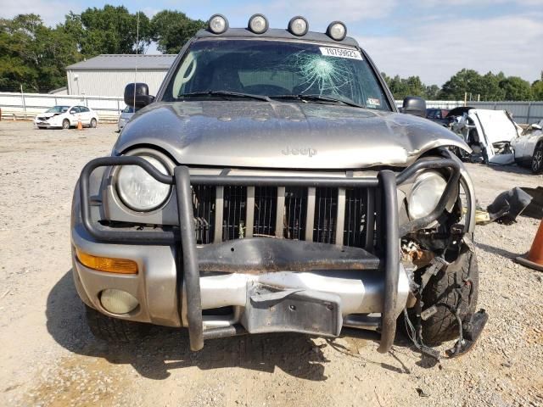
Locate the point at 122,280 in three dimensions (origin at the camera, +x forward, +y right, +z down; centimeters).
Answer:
(212, -70, 36)

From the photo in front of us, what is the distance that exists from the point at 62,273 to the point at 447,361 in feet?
10.8

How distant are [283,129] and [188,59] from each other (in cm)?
174

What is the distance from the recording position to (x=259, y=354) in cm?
290

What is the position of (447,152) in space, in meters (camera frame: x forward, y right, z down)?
(2.48, 0.97, -0.28)

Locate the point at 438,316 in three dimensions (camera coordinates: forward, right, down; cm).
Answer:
(276, 102, 69)

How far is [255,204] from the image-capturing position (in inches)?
89.1

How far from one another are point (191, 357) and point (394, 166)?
1.71 m

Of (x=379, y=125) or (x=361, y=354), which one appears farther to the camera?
(x=361, y=354)

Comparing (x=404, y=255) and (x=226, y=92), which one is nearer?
(x=404, y=255)

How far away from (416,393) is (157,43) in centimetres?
6730

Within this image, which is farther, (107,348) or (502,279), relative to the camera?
(502,279)

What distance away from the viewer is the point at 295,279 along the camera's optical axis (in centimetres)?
210

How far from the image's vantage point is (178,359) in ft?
9.30

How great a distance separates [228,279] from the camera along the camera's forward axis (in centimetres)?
208

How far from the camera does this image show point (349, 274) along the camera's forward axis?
2.15m

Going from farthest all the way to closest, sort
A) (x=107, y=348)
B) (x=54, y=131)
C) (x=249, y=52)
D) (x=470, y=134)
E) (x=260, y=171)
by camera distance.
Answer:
(x=54, y=131) → (x=470, y=134) → (x=249, y=52) → (x=107, y=348) → (x=260, y=171)

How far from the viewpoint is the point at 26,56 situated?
5341 centimetres

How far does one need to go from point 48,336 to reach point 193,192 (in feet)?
5.60

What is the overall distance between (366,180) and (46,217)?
17.1 ft

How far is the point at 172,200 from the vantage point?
220 centimetres

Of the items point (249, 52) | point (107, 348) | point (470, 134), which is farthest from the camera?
point (470, 134)

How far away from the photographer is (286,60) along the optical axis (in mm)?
3701
